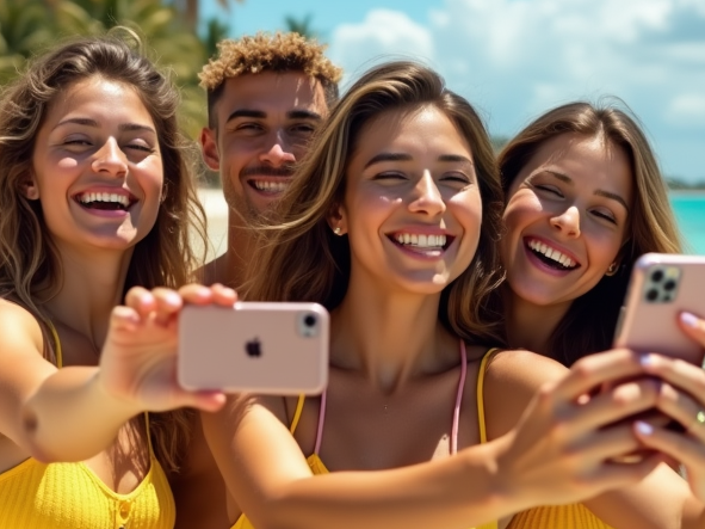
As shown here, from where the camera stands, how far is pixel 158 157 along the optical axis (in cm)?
320

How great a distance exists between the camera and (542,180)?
325 cm

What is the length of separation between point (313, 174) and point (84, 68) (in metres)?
0.87

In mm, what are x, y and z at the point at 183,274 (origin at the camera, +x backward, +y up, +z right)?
(-3525, -33, -601)

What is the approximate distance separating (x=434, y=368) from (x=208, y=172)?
2.13 metres

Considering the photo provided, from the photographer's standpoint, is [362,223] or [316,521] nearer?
[316,521]

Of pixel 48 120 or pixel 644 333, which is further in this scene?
pixel 48 120

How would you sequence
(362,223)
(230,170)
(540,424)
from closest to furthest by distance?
(540,424) < (362,223) < (230,170)

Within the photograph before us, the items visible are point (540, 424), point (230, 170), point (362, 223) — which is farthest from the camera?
point (230, 170)

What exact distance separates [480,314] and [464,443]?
53 cm

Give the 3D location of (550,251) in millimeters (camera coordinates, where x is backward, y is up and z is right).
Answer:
(-3167, 42, 629)

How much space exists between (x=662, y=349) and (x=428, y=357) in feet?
3.74

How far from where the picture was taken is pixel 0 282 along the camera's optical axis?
309 centimetres

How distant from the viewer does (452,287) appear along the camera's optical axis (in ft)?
9.85

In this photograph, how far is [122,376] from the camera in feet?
6.65

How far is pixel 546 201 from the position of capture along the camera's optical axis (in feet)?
10.6

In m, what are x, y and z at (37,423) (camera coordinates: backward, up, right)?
(-2.32, -0.37, -0.73)

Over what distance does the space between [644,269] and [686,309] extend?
13 centimetres

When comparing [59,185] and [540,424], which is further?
[59,185]

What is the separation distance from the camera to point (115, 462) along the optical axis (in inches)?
117

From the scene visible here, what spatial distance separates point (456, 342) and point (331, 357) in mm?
392

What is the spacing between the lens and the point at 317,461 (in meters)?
2.60

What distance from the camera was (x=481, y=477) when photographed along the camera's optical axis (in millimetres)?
1947
